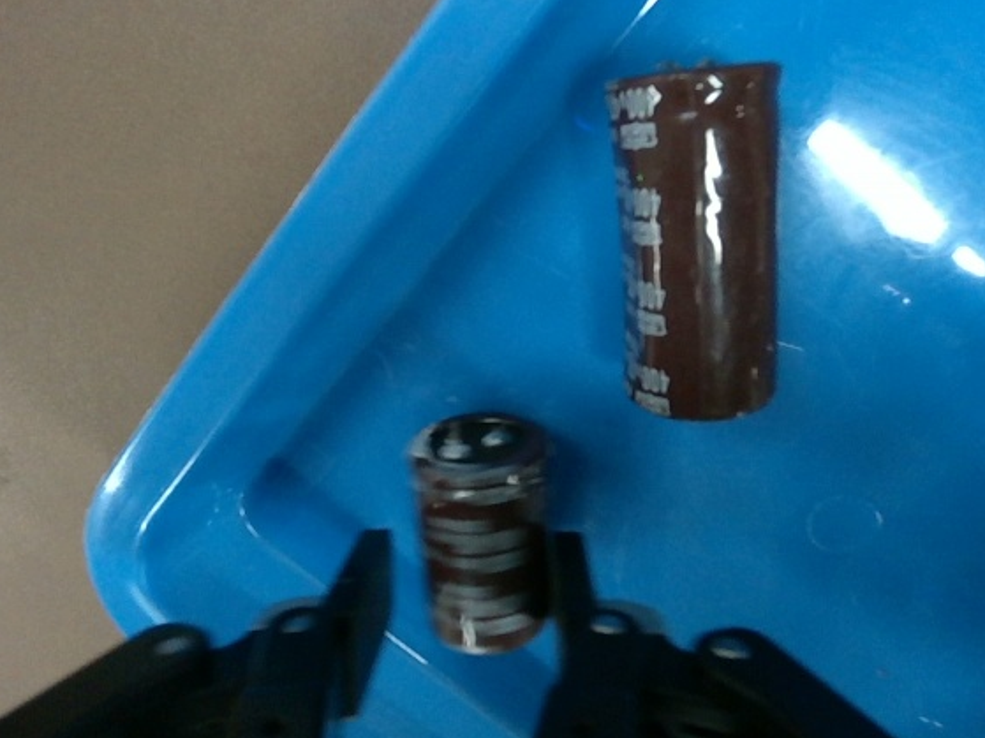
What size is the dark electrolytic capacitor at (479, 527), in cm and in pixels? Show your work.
True size ≈ 4.9 cm
Endpoints: (479, 413), (479, 654)
Size in pixels = 654 - 413 = 241 px
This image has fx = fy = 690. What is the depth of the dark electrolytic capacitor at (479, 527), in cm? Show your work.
Distance = focal length × true size / size in pixels = 690 × 4.9 / 241 = 14.0 cm
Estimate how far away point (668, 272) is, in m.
0.117
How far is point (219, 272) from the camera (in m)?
0.161
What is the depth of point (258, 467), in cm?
16.8
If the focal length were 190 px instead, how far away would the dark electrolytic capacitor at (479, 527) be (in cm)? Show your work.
Distance = focal length × true size / size in pixels = 190 × 4.9 / 241 = 3.9 cm
